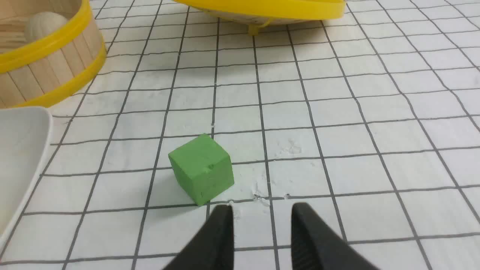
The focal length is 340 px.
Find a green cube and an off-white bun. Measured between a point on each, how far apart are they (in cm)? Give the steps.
Green cube: at (202, 169), depth ~ 24.4 cm
Off-white bun: at (41, 24), depth ~ 37.8 cm
Difference in the image plane ~ 24.6 cm
Depth difference = 37.8 - 24.4 = 13.4 cm
Total distance = sqrt(difference in the image plane**2 + depth difference**2) = sqrt(24.6**2 + 13.4**2) = 28.0 cm
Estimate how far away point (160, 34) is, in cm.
49.0
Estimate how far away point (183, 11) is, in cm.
54.1
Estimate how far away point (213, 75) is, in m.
0.402
